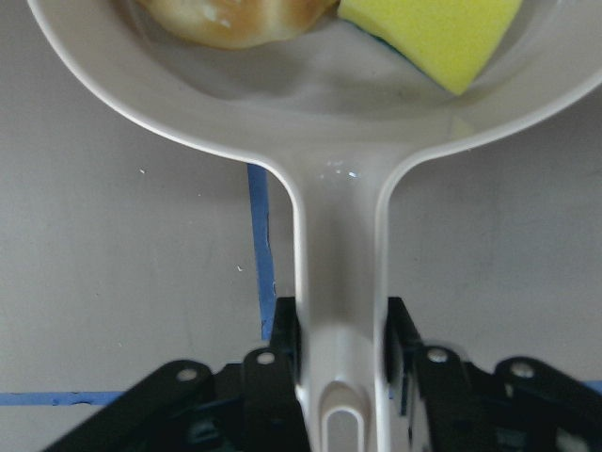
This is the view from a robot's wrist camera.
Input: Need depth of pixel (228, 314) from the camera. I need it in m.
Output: 0.262
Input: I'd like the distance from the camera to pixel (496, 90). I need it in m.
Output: 0.165
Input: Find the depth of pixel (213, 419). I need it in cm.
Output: 10.0
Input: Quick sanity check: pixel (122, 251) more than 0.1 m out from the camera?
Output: yes
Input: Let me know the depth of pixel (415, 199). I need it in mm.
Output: 241
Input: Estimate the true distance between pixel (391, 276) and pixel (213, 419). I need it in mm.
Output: 169
